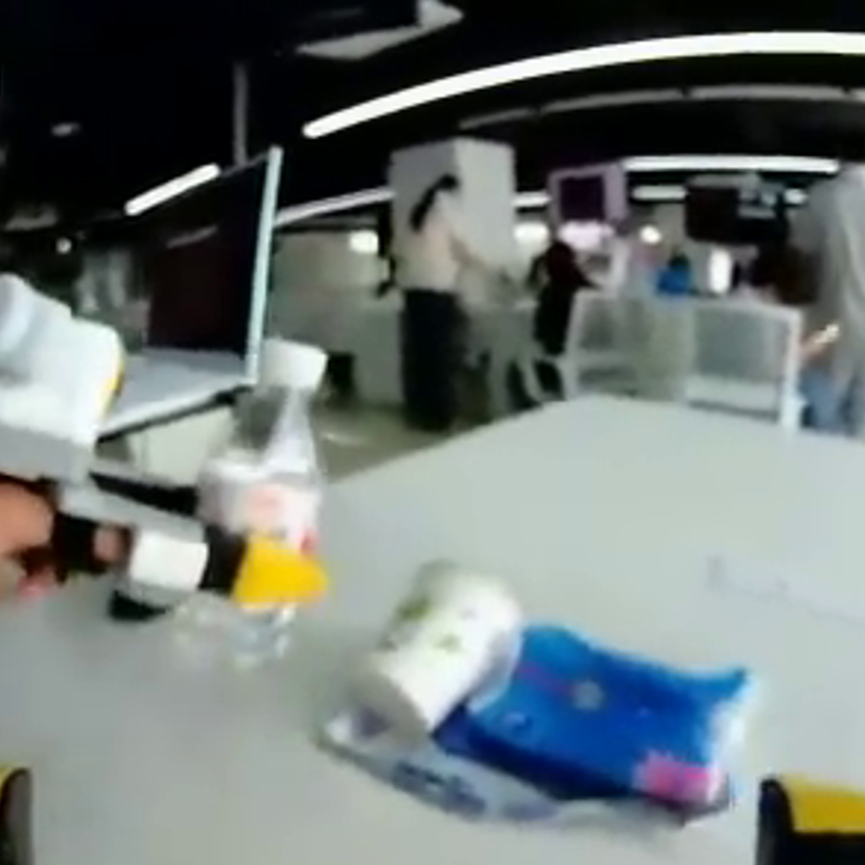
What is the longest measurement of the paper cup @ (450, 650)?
9.6 cm.

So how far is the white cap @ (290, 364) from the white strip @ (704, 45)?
423.0 cm.

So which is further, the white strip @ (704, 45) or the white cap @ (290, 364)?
The white strip.

